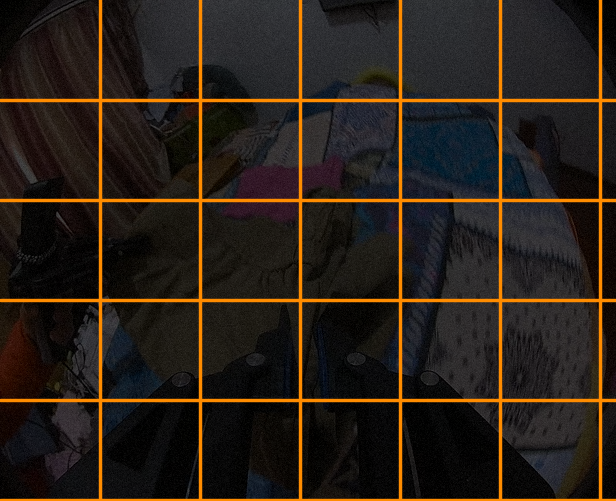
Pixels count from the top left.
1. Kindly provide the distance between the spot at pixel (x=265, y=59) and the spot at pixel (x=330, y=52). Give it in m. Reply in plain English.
Straight-line distance, the spot at pixel (x=265, y=59) to the spot at pixel (x=330, y=52): 0.429 m.
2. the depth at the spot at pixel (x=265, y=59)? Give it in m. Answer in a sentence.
Looking through the camera, the spot at pixel (x=265, y=59) is about 1.133 m away.
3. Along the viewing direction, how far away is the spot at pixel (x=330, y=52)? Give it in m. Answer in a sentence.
The spot at pixel (x=330, y=52) is at a depth of 0.999 m.
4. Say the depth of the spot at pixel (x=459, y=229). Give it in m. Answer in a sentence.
The spot at pixel (x=459, y=229) is at a depth of 0.214 m.
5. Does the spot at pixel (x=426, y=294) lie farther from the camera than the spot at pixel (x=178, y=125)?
no
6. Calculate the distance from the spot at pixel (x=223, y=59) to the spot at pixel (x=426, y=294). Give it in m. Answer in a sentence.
The distance of the spot at pixel (x=223, y=59) from the spot at pixel (x=426, y=294) is about 1.839 m.
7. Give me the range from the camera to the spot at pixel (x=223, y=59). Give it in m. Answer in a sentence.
The spot at pixel (x=223, y=59) lies at roughly 1.180 m from the camera.
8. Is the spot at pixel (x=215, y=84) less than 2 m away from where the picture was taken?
yes
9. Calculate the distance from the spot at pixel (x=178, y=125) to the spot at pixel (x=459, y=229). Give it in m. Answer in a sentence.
Measured point to point, the spot at pixel (x=178, y=125) and the spot at pixel (x=459, y=229) are 1.679 m apart.
